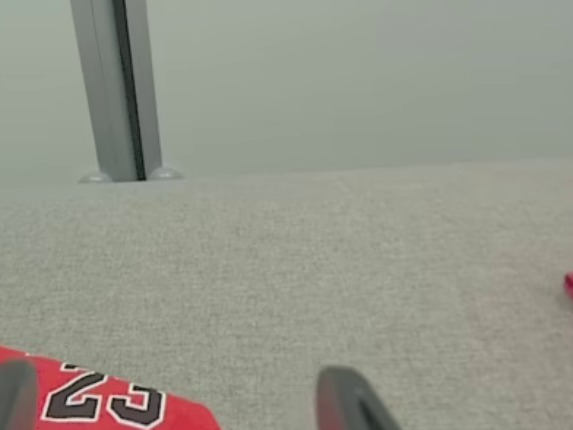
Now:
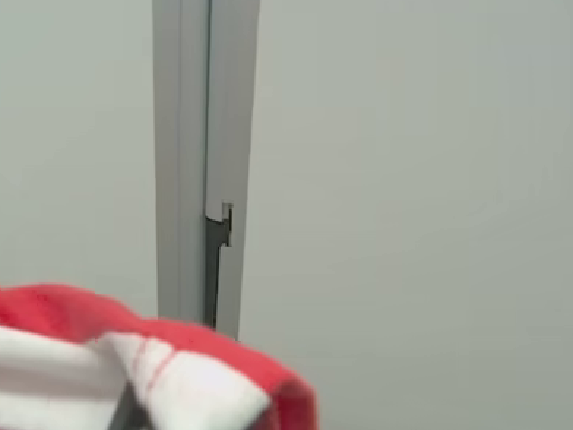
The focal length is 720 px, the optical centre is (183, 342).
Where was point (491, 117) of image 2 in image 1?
out of view
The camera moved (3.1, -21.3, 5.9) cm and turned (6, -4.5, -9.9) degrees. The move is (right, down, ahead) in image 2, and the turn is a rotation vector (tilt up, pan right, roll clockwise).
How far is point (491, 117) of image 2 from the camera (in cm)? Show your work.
Match in image 1: out of view, so can't triangulate
Depth by eye ≈ 45.4 cm
